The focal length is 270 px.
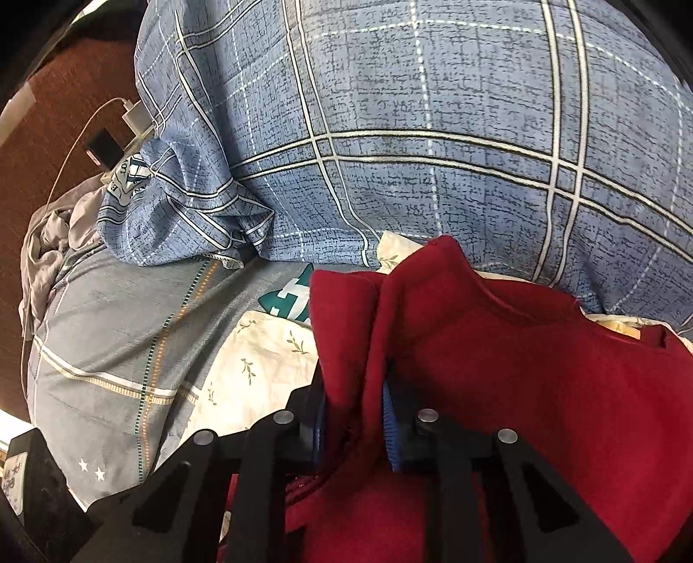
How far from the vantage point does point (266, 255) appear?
0.911 ft

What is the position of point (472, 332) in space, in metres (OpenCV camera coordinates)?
(0.060, 0.018, 0.123)

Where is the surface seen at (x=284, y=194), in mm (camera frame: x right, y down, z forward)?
(-58, -89, 214)

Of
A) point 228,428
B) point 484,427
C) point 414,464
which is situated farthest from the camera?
point 228,428

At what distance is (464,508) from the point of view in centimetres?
4.1

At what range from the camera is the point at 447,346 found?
121 mm

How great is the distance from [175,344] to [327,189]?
8.25 inches

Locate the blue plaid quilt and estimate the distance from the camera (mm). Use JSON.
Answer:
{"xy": [433, 151], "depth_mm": 124}

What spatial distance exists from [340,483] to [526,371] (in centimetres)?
10.0

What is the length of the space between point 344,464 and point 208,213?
9.28 inches

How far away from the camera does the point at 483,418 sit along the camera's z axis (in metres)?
0.098

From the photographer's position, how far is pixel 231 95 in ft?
0.550

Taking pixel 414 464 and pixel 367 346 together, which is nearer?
pixel 414 464

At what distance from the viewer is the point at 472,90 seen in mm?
91

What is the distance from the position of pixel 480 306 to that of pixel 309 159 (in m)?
0.145

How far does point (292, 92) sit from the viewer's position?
0.138 meters

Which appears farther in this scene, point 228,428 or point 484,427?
point 228,428

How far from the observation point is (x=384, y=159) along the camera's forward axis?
0.138 metres
